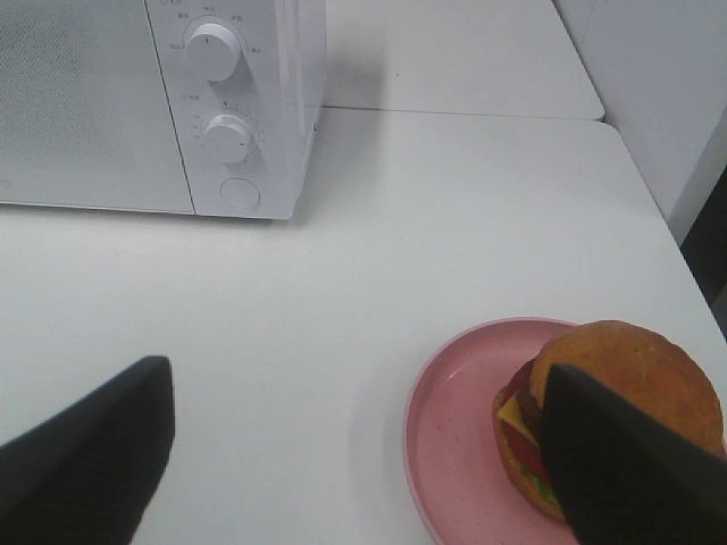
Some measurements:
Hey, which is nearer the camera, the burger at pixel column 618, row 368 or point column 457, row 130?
the burger at pixel column 618, row 368
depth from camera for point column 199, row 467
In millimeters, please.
381 millimeters
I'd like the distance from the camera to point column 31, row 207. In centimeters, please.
57.0 centimeters
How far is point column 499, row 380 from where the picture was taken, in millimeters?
418 millimeters
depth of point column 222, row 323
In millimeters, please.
470 millimeters
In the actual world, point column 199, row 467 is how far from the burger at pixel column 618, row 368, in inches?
10.6 inches
